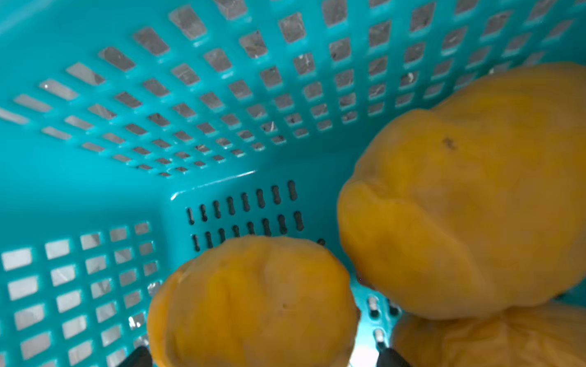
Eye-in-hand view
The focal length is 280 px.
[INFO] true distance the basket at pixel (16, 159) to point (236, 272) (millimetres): 82
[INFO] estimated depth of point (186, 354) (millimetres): 83
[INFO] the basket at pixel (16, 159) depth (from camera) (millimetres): 85
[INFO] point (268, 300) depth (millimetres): 82
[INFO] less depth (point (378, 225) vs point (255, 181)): point (378, 225)
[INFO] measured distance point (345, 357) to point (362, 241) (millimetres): 38
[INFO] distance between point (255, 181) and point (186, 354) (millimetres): 82
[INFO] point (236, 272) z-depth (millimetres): 87
